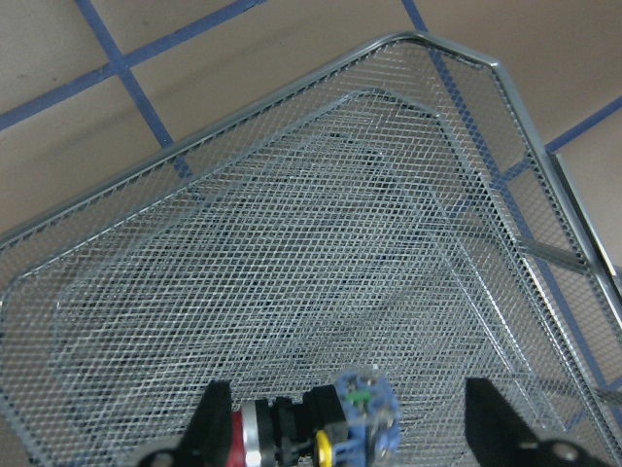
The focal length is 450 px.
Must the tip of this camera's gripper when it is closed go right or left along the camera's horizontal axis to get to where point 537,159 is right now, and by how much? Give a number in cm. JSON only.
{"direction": "right", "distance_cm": 8.9}

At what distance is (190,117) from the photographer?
0.35 meters

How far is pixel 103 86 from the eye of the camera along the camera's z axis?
1.112 ft

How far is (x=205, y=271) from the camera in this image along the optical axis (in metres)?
0.33

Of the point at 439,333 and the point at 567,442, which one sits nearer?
the point at 567,442

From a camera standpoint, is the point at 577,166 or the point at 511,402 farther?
the point at 577,166

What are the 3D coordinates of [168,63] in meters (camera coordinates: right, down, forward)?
(-0.111, -0.132, 0.349)

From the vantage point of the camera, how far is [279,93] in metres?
0.21

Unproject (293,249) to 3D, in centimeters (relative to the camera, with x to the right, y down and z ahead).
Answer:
(-1.4, 1.1, 34.1)

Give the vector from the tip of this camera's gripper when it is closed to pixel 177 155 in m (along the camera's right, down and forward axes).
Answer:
(-0.073, -0.093, 0.042)

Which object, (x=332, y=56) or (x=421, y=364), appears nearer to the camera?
(x=421, y=364)

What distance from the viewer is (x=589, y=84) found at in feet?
1.43

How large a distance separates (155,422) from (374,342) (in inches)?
6.58

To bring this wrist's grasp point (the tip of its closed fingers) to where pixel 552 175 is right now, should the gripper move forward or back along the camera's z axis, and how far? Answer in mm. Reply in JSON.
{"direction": "forward", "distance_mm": 41}

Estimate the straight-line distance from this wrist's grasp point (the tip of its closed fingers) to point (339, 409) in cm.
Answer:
6.4

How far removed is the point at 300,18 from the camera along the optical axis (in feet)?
1.22

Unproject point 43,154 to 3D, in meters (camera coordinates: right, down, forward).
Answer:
(-0.198, -0.059, 0.330)

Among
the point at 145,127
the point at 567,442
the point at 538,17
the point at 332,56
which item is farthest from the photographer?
the point at 538,17

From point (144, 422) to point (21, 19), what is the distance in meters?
0.30

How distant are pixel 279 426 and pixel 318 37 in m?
0.30

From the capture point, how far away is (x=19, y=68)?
1.071 ft

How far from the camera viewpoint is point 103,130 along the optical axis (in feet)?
1.11

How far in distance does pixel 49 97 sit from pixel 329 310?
0.855 ft

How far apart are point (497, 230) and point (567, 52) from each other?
28.1 centimetres

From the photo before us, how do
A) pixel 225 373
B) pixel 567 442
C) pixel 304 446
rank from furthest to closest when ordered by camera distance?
pixel 225 373
pixel 304 446
pixel 567 442

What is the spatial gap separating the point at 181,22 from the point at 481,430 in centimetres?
34.7

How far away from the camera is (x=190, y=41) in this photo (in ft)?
1.16
